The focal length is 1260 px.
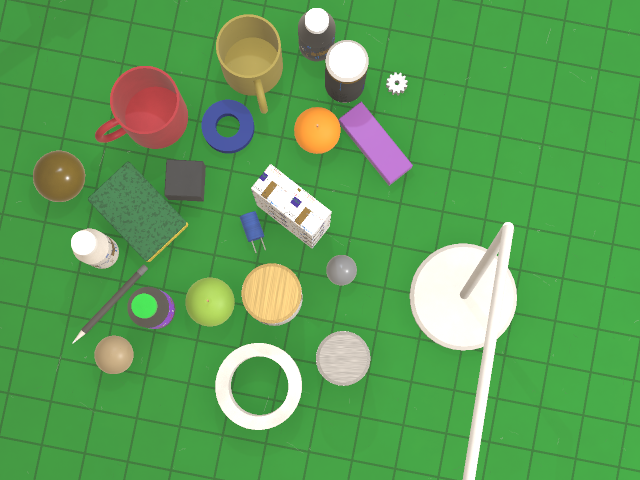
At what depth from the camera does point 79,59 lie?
168.3 cm

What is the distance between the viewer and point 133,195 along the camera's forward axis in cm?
163.9

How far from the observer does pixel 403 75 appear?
1.683m

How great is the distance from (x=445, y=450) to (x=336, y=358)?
223 millimetres

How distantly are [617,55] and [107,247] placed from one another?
72.0 cm

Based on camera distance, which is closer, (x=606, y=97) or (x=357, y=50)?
(x=357, y=50)

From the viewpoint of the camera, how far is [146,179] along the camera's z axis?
1.668 meters

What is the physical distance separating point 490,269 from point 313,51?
364 mm

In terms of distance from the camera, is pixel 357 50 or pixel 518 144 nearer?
pixel 357 50

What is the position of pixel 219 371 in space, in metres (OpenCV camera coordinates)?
(-0.127, 0.167, 1.597)

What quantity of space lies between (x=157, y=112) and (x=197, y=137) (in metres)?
0.062

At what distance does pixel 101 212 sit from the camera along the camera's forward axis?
1637 mm

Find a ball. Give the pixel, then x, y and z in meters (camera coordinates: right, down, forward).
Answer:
(341, 270), at (0.028, 0.039, 1.618)

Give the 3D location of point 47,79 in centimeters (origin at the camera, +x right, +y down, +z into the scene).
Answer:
(-36.3, -21.4, 168.0)

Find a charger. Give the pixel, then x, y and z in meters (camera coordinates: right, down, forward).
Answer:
[252, 227], at (-0.088, -0.016, 1.637)

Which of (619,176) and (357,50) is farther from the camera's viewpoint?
(619,176)

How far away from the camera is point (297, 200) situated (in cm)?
149.3

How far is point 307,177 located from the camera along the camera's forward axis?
167.0 cm

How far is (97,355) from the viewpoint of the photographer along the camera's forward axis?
5.266 ft
